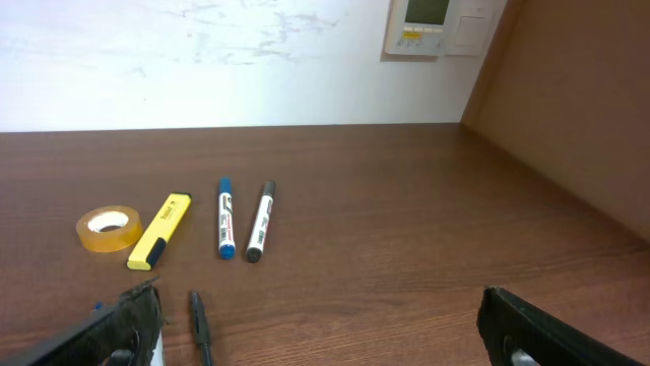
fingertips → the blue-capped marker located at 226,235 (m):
0.267
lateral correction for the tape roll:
left
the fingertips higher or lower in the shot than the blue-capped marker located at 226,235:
lower
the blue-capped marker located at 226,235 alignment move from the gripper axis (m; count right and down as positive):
-0.100, 0.121
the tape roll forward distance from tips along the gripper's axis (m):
0.228
